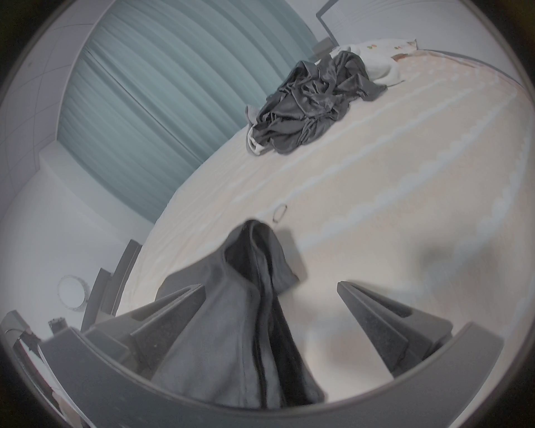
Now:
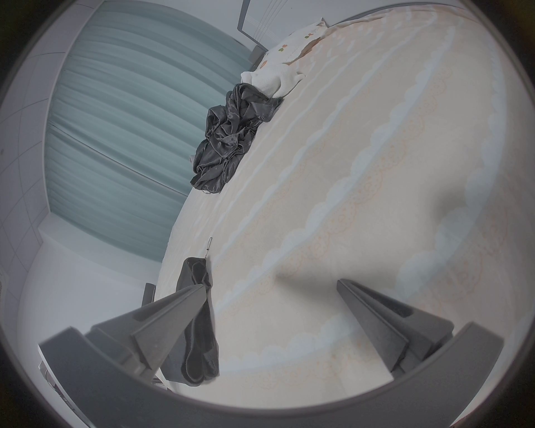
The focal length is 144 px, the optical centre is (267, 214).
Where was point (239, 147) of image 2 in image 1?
[332, 111]
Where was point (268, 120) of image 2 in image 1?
[370, 100]
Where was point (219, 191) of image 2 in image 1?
[289, 152]
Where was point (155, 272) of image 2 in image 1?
[144, 231]
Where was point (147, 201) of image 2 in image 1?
[158, 156]
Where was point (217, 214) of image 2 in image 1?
[294, 177]
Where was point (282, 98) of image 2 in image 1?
[386, 86]
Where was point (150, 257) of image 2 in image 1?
[143, 214]
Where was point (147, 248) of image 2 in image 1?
[143, 205]
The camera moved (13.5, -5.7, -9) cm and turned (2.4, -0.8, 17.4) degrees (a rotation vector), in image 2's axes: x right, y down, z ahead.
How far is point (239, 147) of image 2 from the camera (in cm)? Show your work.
Same point in image 1: (332, 111)
Lens distortion: too large to triangulate
Estimated depth ≈ 33.4 cm
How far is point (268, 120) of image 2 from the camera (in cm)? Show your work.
Same point in image 1: (370, 100)
Lens distortion: too large to triangulate
Estimated depth ≈ 30.6 cm
